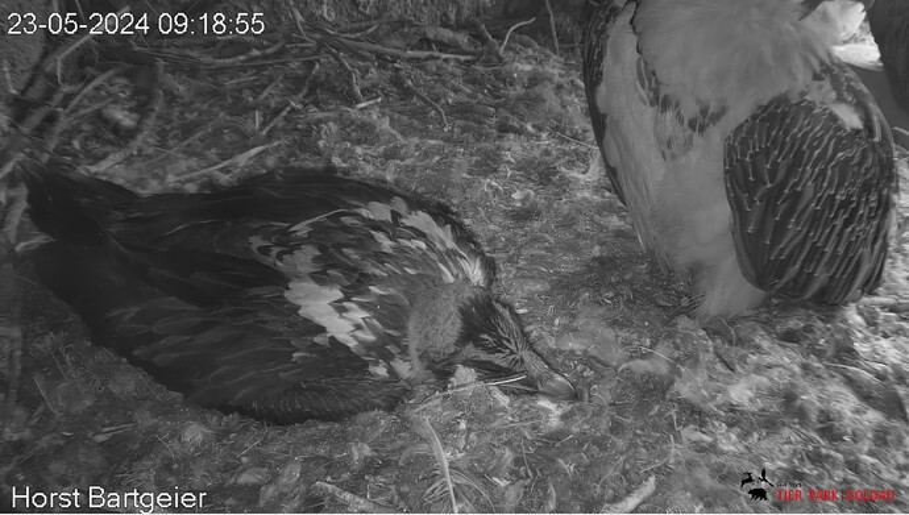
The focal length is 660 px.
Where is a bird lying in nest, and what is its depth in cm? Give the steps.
Pixel: (282, 290)
Edges: (37, 250), (571, 385)
Size in pixels = sqrt((571 - 37)^2 + (385 - 250)^2) = 551 px
True size ≈ 72.0 cm
Depth = focal length * true size / size in pixels = 660 * 72.0 / 551 = 86.2 cm
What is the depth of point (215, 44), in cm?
121.5
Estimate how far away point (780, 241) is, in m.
0.888
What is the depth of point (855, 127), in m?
0.871
